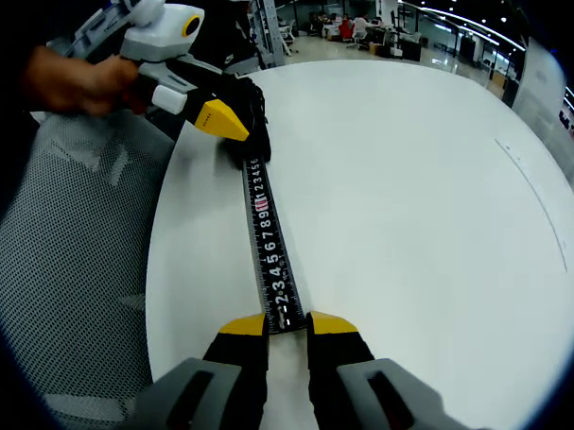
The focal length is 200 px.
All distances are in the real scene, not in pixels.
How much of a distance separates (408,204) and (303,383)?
170 millimetres

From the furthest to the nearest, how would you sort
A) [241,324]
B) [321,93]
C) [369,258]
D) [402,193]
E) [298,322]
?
[321,93] > [402,193] > [369,258] > [298,322] > [241,324]

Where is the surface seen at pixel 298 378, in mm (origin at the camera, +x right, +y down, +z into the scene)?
(7, 109, 100)

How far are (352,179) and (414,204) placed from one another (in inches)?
2.60

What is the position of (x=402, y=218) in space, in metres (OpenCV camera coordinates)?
(0.100, 0.003, 0.154)

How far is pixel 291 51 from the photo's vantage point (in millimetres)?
3036

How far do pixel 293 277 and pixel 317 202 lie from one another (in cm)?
7.3

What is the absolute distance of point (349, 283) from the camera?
133 mm

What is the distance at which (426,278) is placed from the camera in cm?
12.2

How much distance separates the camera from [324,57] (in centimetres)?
263.9

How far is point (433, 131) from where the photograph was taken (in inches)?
8.54

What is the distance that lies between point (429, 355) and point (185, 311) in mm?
194

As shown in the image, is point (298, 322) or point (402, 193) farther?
point (402, 193)

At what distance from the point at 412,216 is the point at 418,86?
1.300 ft

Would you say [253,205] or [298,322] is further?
[253,205]

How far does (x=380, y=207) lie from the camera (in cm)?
16.3

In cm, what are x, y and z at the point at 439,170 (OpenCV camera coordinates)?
(17.4, -5.2, 17.7)

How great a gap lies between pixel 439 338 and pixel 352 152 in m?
0.200

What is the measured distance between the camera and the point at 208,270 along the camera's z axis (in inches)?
6.06

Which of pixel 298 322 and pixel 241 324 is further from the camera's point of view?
pixel 298 322

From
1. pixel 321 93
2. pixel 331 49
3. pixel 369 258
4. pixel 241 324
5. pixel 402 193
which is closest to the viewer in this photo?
pixel 241 324

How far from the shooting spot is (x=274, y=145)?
0.230m

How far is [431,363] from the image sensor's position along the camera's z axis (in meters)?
0.085
